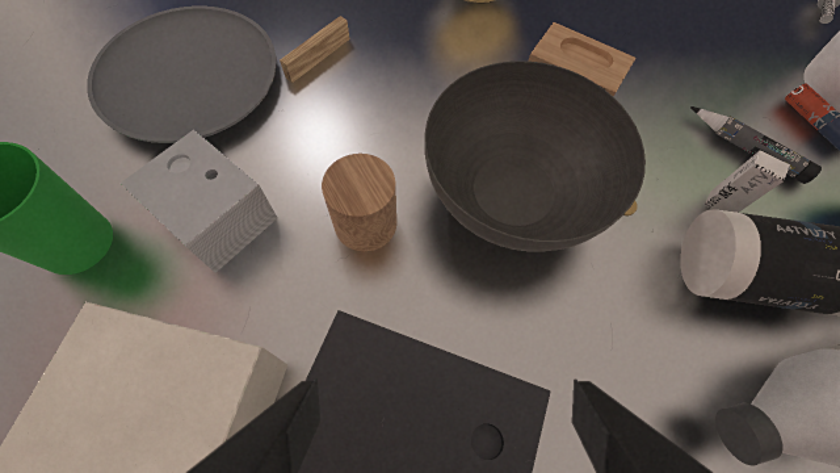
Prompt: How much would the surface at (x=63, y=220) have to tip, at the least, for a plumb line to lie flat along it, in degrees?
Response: 4

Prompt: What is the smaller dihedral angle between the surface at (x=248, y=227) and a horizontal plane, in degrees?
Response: 90

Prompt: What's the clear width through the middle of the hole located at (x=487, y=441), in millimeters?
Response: 20

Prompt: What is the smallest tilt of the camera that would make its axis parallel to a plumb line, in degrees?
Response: 25

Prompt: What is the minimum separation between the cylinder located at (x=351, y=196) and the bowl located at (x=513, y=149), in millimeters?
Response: 22

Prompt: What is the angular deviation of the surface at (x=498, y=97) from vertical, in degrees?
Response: 28

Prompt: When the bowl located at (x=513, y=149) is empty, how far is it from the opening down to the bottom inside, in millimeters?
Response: 60

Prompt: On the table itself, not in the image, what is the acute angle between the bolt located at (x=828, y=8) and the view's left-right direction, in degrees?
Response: 62

